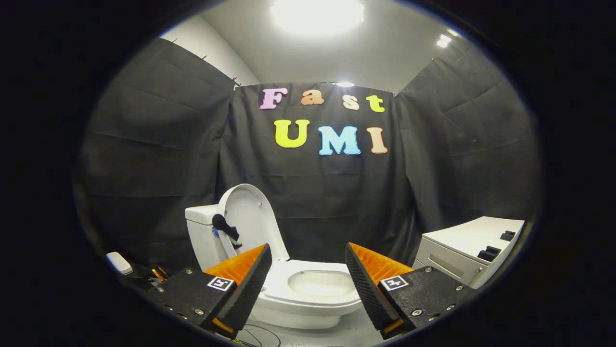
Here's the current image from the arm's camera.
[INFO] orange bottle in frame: no
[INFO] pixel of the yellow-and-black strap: no yellow-and-black strap visible
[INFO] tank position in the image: x=202, y=236
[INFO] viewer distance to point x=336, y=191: 1.27m
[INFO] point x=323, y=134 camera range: 1.39m
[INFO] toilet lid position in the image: x=250, y=217
